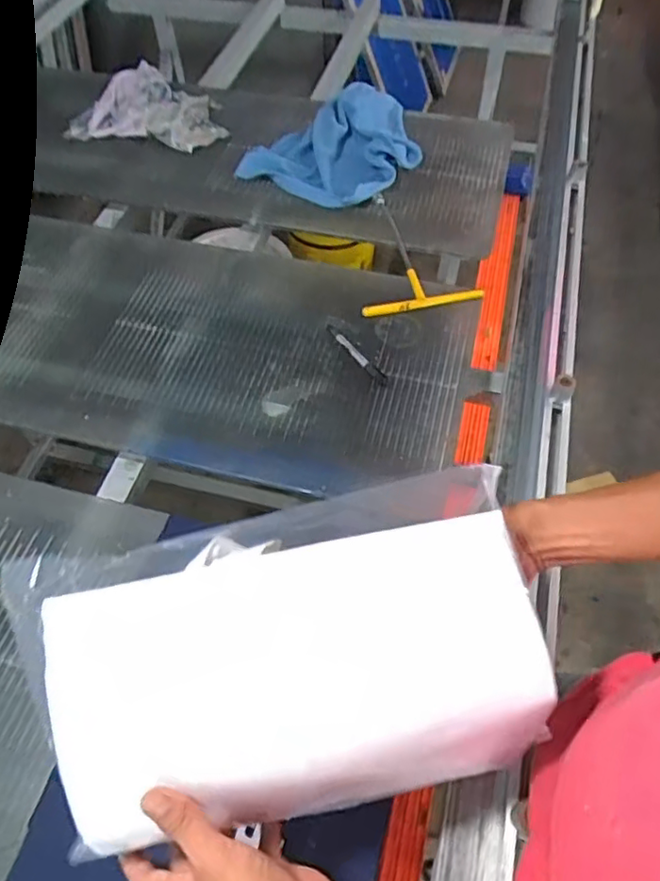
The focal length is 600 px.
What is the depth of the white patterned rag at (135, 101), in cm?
125.4
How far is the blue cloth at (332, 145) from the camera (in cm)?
116.8
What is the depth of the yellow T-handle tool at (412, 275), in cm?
97.7
